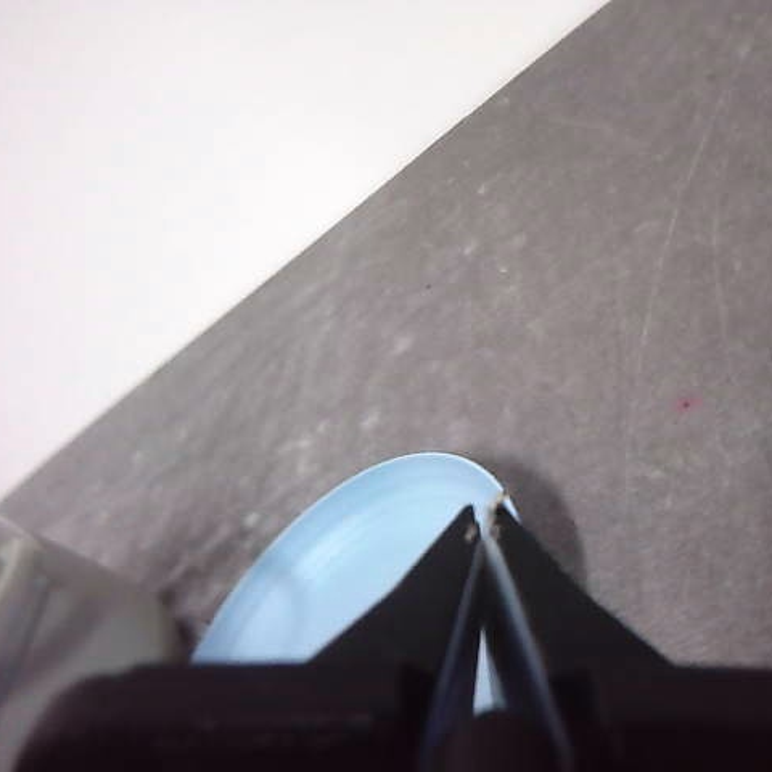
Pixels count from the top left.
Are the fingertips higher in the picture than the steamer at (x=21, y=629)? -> yes
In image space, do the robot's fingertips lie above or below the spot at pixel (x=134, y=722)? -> above
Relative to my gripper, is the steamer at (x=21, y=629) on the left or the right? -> left
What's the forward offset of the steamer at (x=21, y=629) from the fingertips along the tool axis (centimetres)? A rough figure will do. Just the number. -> 10
